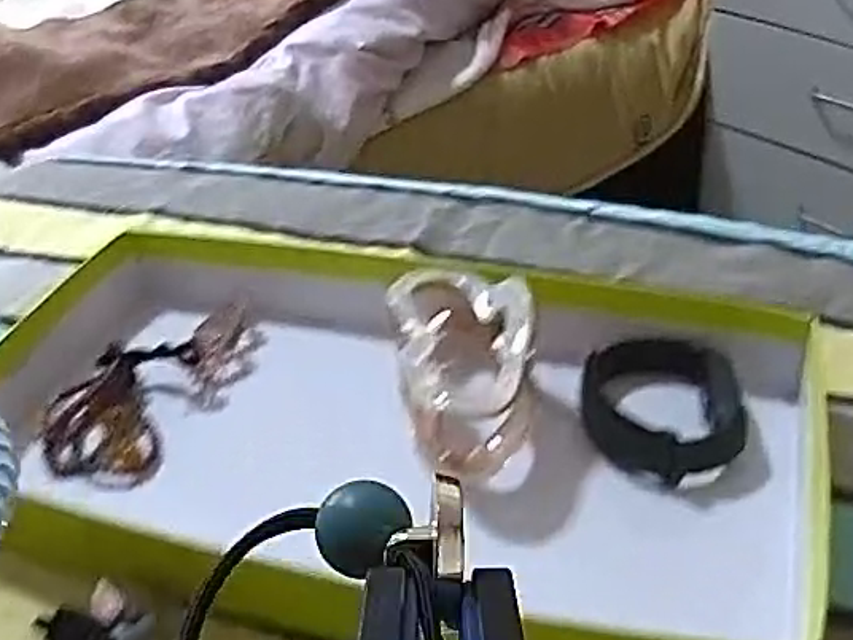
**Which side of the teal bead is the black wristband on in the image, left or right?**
right

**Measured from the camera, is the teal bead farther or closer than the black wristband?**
closer

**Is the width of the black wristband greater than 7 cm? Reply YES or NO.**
NO

